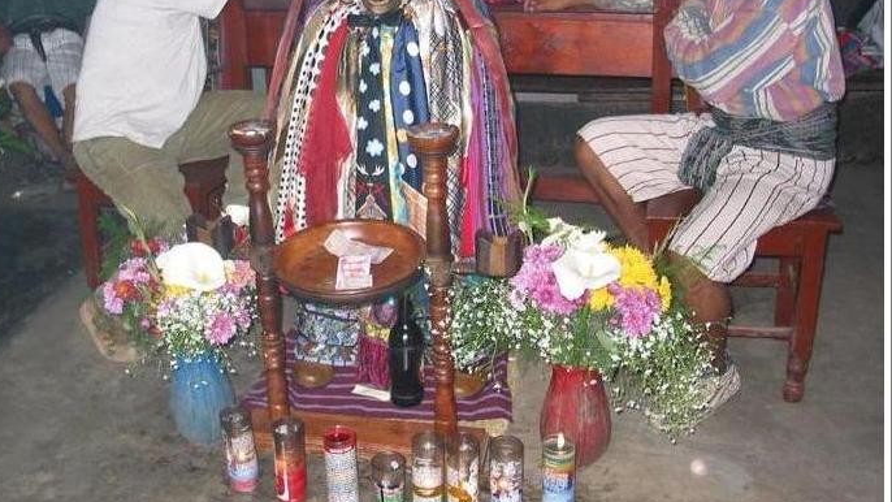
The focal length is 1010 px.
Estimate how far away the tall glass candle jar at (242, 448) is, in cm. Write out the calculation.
Opposite edges: (234, 405), (246, 493)
True size ~ 30.8 cm
Size in pixels = sqrt((246 - 234)**2 + (493 - 405)**2) = 89 px
Depth = focal length * true size / size in pixels = 1010 * 30.8 / 89 = 349.5 cm
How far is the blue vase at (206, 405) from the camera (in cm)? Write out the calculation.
Opposite edges: (204, 353), (204, 446)
True size ~ 34.8 cm
Size in pixels = 446 - 353 = 93 px
Depth = focal length * true size / size in pixels = 1010 * 34.8 / 93 = 377.9 cm
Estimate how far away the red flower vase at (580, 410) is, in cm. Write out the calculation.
Opposite edges: (577, 367), (577, 467)
True size ~ 34.8 cm
Size in pixels = 467 - 367 = 100 px
Depth = focal length * true size / size in pixels = 1010 * 34.8 / 100 = 351.5 cm
